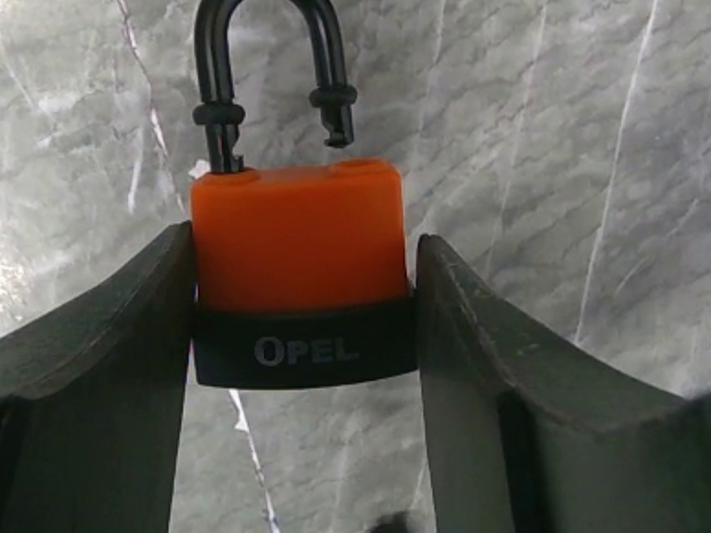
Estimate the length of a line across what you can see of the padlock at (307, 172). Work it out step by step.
True span ≈ 3.8 cm
Opposite edges: (203, 175), (397, 171)
Span in pixels = √((397 - 203)² + (175 - 171)²) = 194 px
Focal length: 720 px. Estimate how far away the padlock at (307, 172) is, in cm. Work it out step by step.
Distance from the camera = focal length · true span / span in pixels = 720 · 3.8 / 194 = 14.1 cm
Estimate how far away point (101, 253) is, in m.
0.204
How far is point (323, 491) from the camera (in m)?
0.243
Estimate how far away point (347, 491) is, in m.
0.246
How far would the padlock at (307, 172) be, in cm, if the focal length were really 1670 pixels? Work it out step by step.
Distance from the camera = focal length · true span / span in pixels = 1670 · 3.8 / 194 = 32.7 cm
